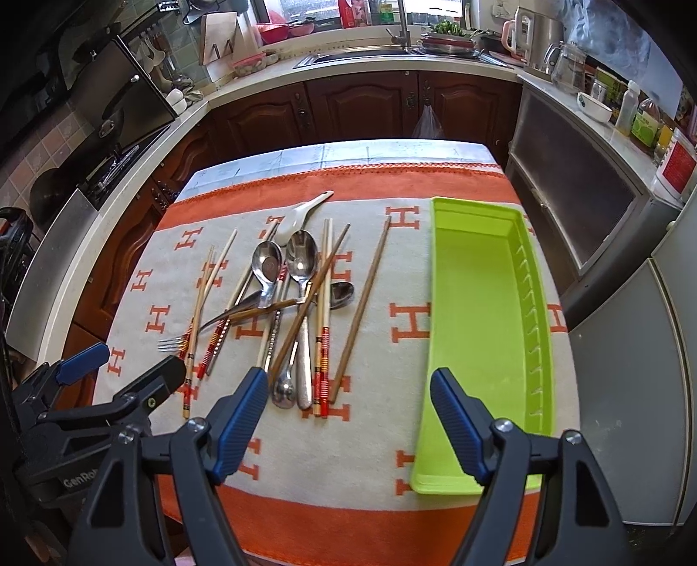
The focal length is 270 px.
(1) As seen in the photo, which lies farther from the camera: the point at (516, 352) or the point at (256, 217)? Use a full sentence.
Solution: Measured from the camera, the farther of the point at (516, 352) and the point at (256, 217) is the point at (256, 217).
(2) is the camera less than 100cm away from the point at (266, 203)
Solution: yes
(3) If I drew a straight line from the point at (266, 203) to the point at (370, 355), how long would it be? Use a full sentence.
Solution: A string stretched from the point at (266, 203) to the point at (370, 355) would measure 29.4cm.
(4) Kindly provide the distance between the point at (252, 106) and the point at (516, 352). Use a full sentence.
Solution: In the real scene, the point at (252, 106) and the point at (516, 352) are separated by 99.0cm, point to point.
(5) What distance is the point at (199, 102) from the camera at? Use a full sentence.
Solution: The camera is separated from the point at (199, 102) by 67.1cm.
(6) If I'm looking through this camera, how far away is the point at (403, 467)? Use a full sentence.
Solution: The z-distance from the camera to the point at (403, 467) is 19.8cm.
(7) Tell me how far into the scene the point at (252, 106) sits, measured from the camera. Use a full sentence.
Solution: The image puts the point at (252, 106) at a depth of 69.1cm.
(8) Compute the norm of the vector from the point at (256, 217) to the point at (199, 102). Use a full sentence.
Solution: The segment joining the point at (256, 217) and the point at (199, 102) has a length of 79.6cm.
